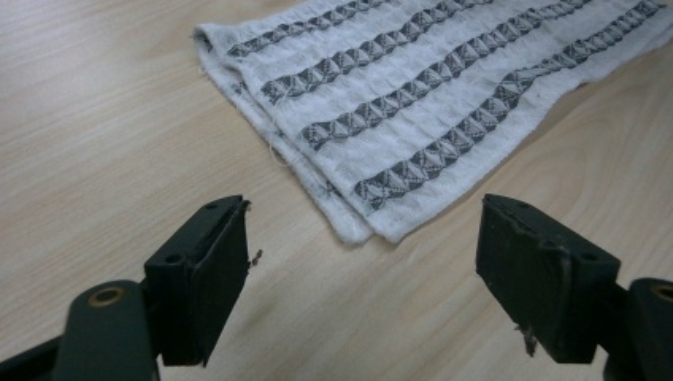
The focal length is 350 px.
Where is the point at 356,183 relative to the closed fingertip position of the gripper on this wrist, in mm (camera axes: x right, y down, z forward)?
(-1, -11, 29)

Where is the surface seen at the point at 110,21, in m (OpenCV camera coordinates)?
(-0.124, -0.093, 0.188)

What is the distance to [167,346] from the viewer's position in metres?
0.07

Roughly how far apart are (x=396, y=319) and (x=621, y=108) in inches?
6.67

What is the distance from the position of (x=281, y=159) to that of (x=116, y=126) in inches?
2.95

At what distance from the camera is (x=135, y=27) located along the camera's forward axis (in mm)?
187

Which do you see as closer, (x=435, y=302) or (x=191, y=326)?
(x=191, y=326)

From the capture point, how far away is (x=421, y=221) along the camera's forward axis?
5.43 inches

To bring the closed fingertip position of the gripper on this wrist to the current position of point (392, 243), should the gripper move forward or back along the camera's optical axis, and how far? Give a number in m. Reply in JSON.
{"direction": "forward", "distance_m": 0.019}

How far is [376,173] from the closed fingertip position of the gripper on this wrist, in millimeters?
36

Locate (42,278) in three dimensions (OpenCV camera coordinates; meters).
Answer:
(-0.100, 0.030, 0.116)

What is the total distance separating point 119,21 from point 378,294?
0.652ft

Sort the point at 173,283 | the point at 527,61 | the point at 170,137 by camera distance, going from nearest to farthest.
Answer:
the point at 173,283, the point at 170,137, the point at 527,61

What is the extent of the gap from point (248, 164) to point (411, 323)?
8.9 cm

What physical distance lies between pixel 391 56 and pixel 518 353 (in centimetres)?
15.1

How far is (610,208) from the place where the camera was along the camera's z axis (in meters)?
0.15

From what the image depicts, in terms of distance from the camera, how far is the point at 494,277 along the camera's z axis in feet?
0.29

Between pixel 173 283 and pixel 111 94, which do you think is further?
pixel 111 94

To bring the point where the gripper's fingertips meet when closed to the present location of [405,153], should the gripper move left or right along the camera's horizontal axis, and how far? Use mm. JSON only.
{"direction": "right", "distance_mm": 21}

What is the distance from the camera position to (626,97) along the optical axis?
0.18m

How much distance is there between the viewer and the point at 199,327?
66 mm

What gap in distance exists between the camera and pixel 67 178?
0.14 metres

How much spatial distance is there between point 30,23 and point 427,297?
0.24 m

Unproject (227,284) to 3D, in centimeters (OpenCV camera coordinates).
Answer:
(-2.5, 2.2, 8.0)

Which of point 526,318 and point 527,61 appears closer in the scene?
point 526,318

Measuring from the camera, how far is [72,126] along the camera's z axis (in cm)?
14.9

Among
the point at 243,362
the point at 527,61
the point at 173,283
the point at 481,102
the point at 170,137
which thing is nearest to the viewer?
the point at 173,283
